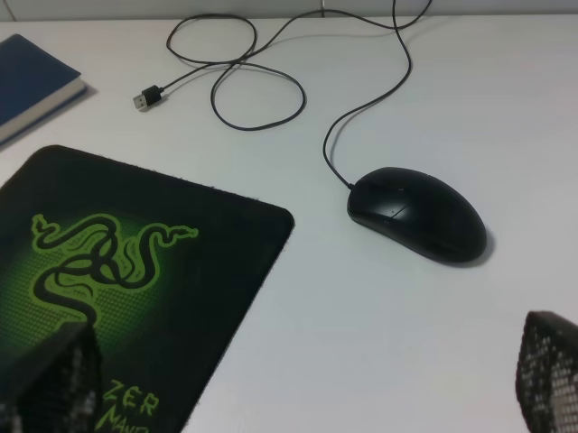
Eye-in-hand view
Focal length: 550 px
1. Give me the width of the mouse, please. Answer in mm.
59 mm.
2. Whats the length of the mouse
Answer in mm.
111 mm.
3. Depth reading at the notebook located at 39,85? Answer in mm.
589 mm.
